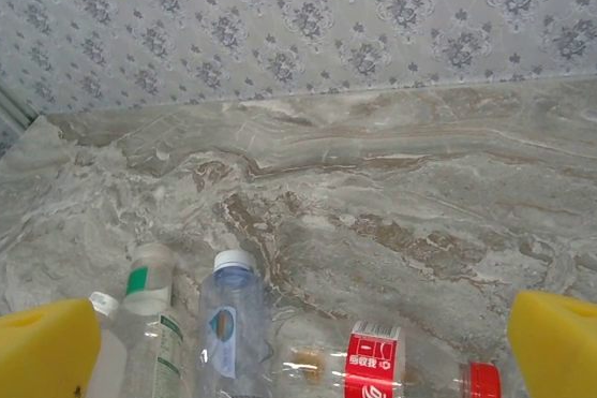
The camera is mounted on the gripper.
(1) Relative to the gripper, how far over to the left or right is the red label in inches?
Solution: right: 1.8
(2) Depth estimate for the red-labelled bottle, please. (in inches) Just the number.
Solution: 12.9
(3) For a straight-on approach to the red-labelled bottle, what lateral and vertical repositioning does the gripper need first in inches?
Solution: right: 1.1, then down: 8.5
